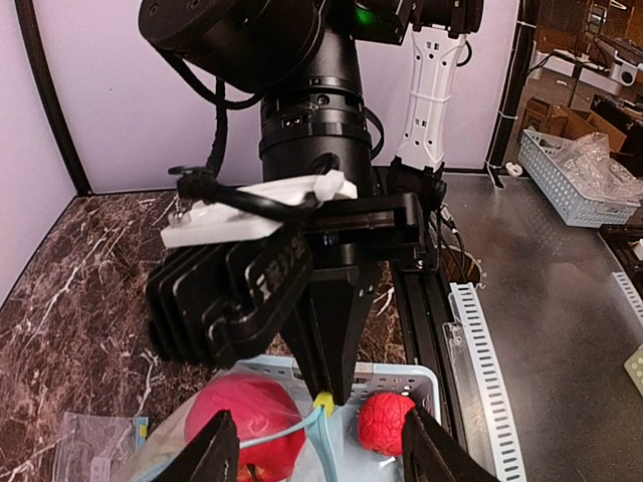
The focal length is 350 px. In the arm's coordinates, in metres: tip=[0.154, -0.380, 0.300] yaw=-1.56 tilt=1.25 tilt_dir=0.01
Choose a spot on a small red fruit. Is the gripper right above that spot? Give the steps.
Small red fruit: at (383, 423)
Spot straight below the gripper: (321, 470)
Offset right in the image ≈ 0.059 m
Offset up in the image ≈ 0.069 m
Image right, in the arm's axes = (cos(yaw), sin(yaw)) = (cos(-1.56), sin(-1.56)) = (0.011, -1.000)
Image up, in the arm's axes = (-sin(yaw), cos(yaw)) = (1.000, 0.011)
Move = offset right × image right + offset up × image up = 0.059 × (0.011, -1.000) + 0.069 × (1.000, 0.011) = (0.070, -0.058) m
Goal = tip + move = (0.154, -0.380) + (0.070, -0.058) = (0.224, -0.438) m
Length of the move = √(0.070² + (-0.058)²) = 0.091 m
Lined up (within 0.02 m)? 0.091 ≥ 0.02, so no
